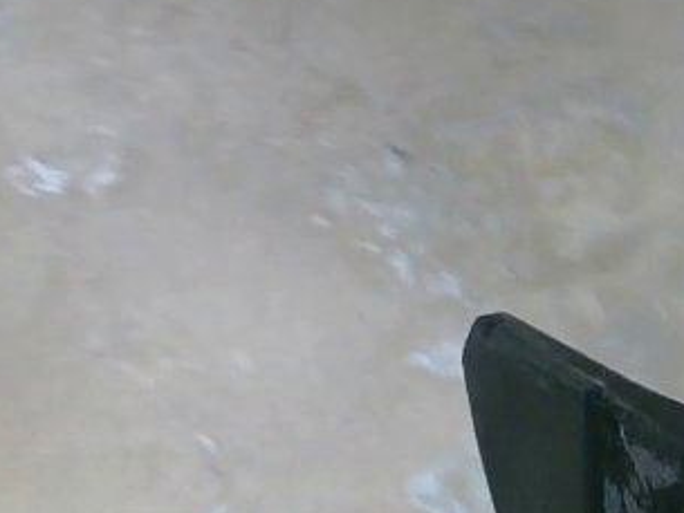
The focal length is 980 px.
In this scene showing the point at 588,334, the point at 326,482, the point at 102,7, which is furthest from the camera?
the point at 102,7

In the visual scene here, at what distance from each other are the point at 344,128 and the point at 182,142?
5.4 centimetres

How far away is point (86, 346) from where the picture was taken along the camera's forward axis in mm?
320

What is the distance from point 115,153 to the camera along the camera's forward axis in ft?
1.043

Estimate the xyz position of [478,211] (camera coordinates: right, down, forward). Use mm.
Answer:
(37, -13, 284)

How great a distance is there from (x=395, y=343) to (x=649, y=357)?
6.8 cm

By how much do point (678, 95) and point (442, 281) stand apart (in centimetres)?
7.9

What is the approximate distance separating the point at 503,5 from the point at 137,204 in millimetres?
128

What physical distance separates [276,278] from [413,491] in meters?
0.074

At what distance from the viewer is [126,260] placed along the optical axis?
1.038 feet

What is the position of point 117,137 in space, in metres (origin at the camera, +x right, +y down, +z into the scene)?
(-0.075, -0.040, 0.318)

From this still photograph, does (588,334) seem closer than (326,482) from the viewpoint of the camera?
Yes

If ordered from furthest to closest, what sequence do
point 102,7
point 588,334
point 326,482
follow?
point 102,7
point 326,482
point 588,334

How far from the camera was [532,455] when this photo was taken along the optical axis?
12.7 centimetres

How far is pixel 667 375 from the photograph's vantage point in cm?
27.0

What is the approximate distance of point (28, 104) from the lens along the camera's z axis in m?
0.328

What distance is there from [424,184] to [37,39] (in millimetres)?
146

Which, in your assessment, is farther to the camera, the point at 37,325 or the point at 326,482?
the point at 37,325

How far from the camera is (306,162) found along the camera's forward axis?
0.299m

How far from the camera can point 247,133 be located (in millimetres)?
305

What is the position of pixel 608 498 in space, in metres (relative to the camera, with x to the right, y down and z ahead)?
(0.027, 0.025, 0.105)

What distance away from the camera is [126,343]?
1.036 feet
